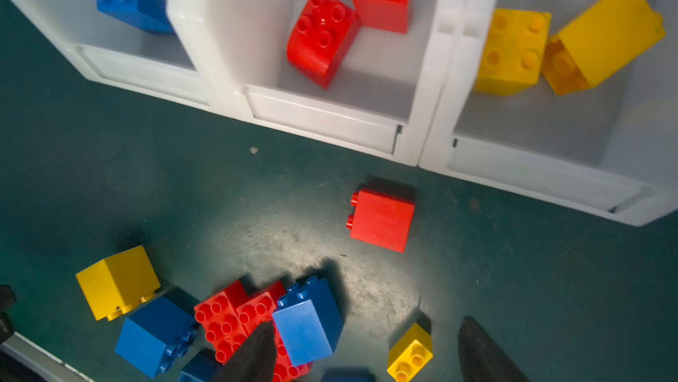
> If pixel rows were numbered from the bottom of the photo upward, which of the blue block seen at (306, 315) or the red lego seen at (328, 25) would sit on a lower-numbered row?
the blue block
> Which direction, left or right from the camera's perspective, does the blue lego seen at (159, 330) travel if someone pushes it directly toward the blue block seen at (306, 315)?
right
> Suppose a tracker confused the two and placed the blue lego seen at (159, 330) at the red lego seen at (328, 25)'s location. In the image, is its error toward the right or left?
right
